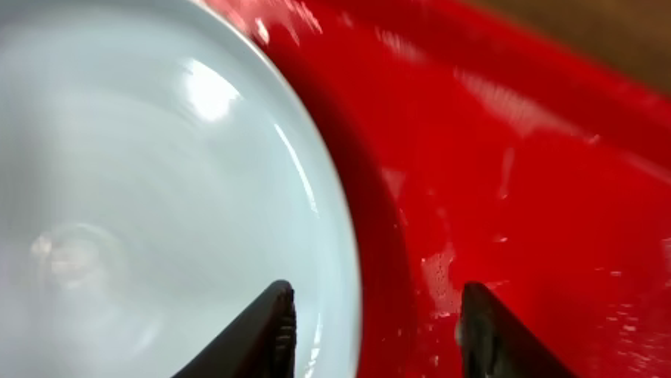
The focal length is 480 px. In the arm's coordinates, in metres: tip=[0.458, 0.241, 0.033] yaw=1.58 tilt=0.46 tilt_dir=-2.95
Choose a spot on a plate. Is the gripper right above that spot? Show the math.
Plate: at (127, 191)
Where the gripper would land: (390, 258)
Error right in the image ≈ -0.078 m
Error up in the image ≈ 0.017 m
Image right, in the arm's axes = (cos(yaw), sin(yaw)) = (cos(1.58), sin(1.58)) = (-0.009, 1.000)
Image up, in the arm's axes = (-sin(yaw), cos(yaw)) = (-1.000, -0.009)
Move = error right × image right + error up × image up = -0.078 × (-0.009, 1.000) + 0.017 × (-1.000, -0.009) = (-0.016, -0.078) m
Goal = tip + move = (0.458, 0.241) + (-0.016, -0.078) = (0.442, 0.163) m
Distance to move = √((-0.016)² + (-0.078)²) = 0.080 m
Lined up (within 0.02 m)? 0.080 ≥ 0.02, so no
